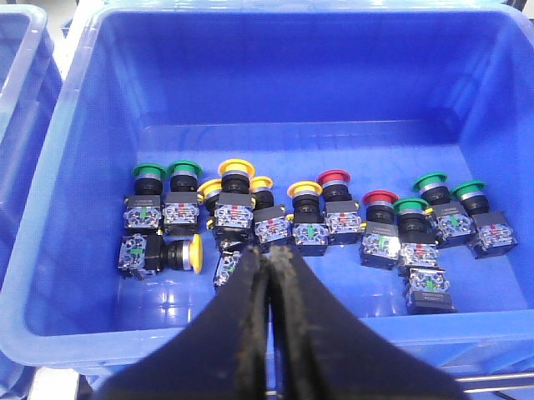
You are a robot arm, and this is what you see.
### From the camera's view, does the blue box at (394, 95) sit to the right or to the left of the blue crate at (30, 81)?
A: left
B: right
B: right

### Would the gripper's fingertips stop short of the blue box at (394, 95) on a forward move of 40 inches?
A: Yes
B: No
B: No

